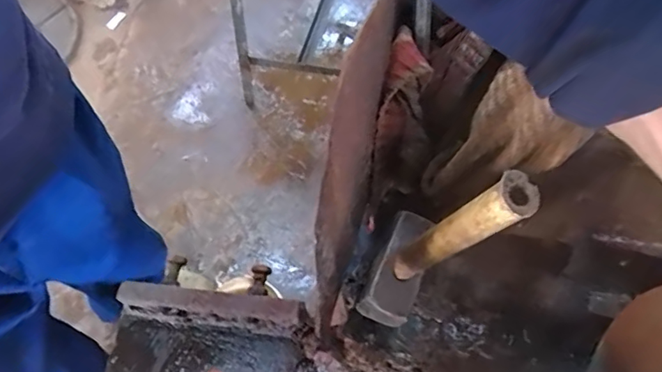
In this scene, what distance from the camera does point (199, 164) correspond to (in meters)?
1.422

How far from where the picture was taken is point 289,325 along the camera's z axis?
0.451m

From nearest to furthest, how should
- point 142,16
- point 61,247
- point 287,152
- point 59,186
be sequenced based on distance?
point 59,186, point 61,247, point 287,152, point 142,16

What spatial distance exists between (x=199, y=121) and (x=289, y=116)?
26.8cm

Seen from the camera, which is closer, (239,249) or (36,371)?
(36,371)

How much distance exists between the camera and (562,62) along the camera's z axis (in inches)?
7.06

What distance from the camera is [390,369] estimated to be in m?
0.459

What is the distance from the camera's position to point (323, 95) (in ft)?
4.813

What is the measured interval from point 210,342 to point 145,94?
1239 millimetres

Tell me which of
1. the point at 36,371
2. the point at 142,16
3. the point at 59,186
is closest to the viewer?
the point at 59,186

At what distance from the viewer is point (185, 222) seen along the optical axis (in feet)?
4.274

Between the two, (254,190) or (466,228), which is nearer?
(466,228)

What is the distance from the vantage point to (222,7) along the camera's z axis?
5.714ft

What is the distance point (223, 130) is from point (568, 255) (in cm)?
117.7

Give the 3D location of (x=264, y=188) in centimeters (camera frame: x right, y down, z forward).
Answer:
(-18.0, 0.8, 135.1)

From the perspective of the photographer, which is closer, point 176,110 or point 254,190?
point 254,190

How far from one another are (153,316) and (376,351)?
0.206 metres

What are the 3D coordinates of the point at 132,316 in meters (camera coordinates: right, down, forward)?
(-0.183, 0.120, 0.461)

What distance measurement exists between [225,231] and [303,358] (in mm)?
872

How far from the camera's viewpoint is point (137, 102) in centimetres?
152.3

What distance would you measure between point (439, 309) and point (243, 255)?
84.6 cm

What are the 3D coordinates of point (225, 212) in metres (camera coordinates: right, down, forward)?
(-0.277, 0.070, 1.321)

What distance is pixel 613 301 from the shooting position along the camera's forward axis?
1.314 ft
